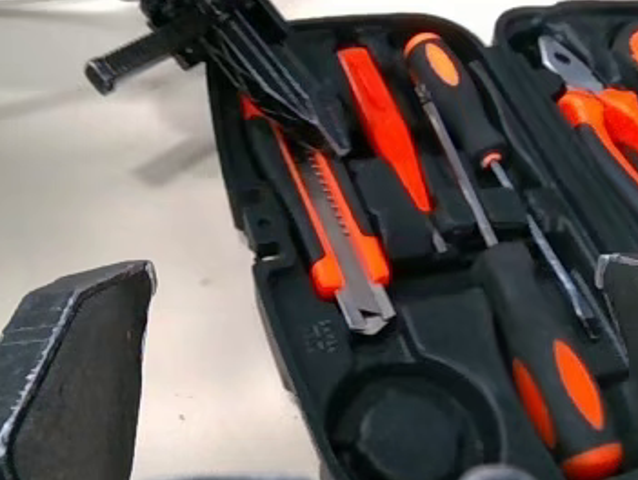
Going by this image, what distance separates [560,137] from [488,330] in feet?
0.370

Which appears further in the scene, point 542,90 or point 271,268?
point 542,90

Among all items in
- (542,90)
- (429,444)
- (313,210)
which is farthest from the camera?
(542,90)

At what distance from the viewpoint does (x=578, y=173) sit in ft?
1.028

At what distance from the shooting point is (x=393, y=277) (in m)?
0.277

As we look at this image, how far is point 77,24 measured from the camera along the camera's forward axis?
1.195 feet

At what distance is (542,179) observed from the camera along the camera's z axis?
1.021 feet

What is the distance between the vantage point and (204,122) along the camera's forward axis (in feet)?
1.087

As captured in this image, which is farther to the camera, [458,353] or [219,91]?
[219,91]

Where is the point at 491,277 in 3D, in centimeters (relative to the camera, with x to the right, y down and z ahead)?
(6.7, 1.4, 27.6)

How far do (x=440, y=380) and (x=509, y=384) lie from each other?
25mm

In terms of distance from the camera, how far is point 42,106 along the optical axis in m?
0.326

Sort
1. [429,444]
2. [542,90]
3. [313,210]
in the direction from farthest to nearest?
[542,90]
[313,210]
[429,444]

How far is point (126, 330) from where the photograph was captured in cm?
9.1

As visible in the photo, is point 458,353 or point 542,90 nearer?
point 458,353

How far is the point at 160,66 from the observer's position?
1.155 feet

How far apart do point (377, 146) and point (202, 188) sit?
0.253 ft

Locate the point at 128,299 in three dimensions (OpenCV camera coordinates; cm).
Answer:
(-2.4, 0.8, 9.2)

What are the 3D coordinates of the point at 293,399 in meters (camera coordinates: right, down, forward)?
(-0.009, 0.055, 0.248)

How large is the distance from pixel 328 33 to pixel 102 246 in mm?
151

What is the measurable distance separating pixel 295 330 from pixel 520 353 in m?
0.082

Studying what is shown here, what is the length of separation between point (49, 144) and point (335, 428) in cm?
17.7

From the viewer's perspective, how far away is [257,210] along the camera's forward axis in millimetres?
280
